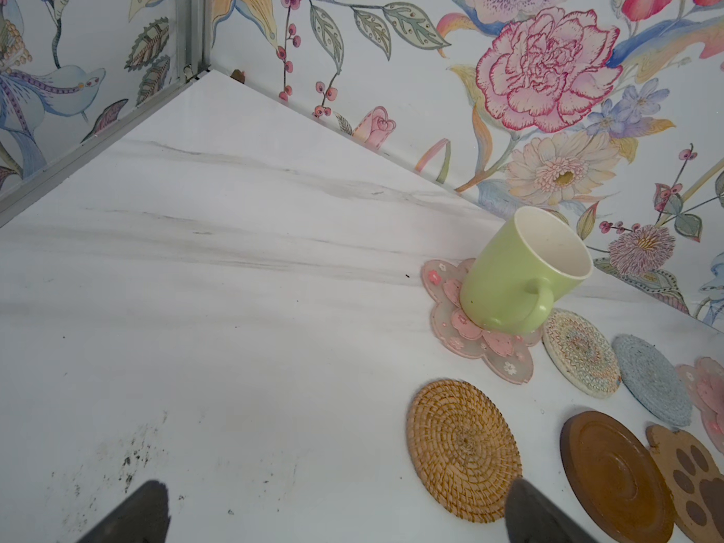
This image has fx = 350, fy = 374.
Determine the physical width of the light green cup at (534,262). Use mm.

78 mm

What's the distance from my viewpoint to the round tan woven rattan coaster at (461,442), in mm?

292 mm

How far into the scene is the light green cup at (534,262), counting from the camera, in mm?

293 mm

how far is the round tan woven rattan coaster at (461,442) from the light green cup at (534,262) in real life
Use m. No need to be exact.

0.15 m

